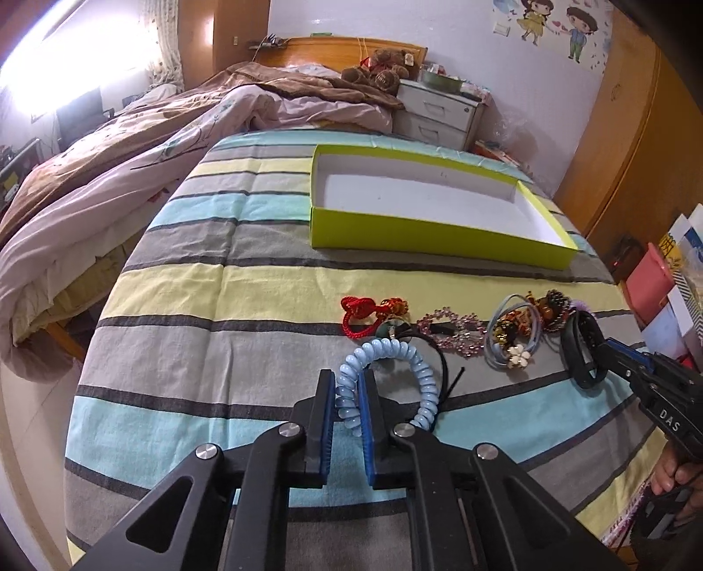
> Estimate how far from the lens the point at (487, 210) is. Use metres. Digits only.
0.280
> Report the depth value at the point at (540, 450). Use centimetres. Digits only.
11.9
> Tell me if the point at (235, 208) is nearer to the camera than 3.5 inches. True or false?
false
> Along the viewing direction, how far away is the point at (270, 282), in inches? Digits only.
6.8
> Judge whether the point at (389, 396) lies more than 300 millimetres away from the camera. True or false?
false
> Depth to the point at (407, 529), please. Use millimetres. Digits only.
93
